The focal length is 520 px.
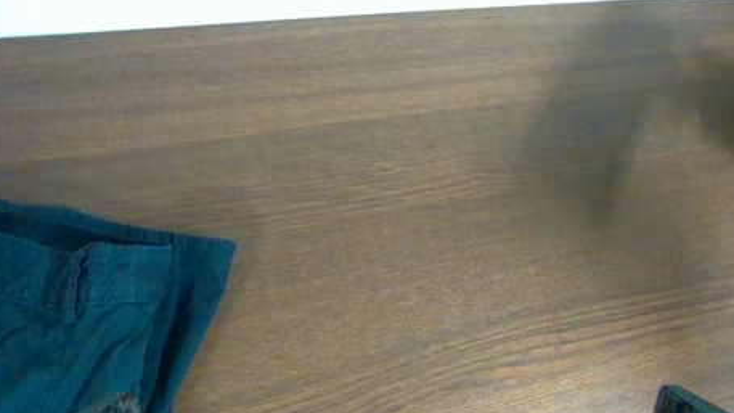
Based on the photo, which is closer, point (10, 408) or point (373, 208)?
point (10, 408)

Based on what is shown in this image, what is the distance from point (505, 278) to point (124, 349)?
303 mm

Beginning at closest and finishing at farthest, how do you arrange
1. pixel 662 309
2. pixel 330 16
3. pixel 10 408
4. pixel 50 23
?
pixel 10 408 → pixel 662 309 → pixel 50 23 → pixel 330 16

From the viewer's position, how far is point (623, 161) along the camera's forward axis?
21.40 inches

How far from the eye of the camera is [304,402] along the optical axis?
0.385 meters

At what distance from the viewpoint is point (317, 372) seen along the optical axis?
39.8 cm

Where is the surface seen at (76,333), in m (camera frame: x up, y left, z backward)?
(-0.074, 0.169, -0.310)

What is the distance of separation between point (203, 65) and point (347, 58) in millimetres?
146

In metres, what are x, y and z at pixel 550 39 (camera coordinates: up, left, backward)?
(0.201, -0.221, -0.624)

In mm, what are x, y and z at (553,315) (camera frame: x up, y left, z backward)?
(-96, -164, -444)

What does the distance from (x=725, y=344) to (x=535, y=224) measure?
204mm

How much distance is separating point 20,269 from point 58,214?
6.5 cm

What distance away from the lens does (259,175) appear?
0.479 meters

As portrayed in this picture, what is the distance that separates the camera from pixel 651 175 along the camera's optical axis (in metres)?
0.538

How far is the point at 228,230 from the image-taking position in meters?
0.448

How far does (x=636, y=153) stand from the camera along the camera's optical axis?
1.809ft

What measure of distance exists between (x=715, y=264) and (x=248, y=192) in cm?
45.7

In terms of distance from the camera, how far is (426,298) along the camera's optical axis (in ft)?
1.439

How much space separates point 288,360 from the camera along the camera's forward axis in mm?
400

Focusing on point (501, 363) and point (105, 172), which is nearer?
point (501, 363)

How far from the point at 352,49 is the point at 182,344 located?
35.4 cm

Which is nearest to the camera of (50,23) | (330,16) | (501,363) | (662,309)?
(501,363)

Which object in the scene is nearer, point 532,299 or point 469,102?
point 532,299
